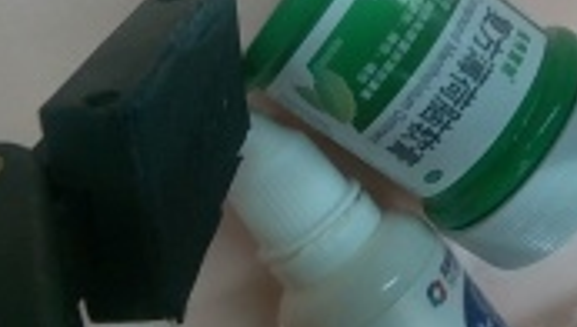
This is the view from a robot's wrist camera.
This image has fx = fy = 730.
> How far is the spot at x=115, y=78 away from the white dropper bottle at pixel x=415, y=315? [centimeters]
My estimate is 5.9 cm.
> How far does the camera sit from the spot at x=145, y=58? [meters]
It's 0.083 m away.
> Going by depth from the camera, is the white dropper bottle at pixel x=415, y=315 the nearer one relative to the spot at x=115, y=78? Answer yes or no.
No
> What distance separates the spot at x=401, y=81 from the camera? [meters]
About 0.100 m from the camera.
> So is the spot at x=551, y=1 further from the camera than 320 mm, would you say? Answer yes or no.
No
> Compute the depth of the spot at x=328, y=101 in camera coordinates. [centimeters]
I'd say 10.5 cm.
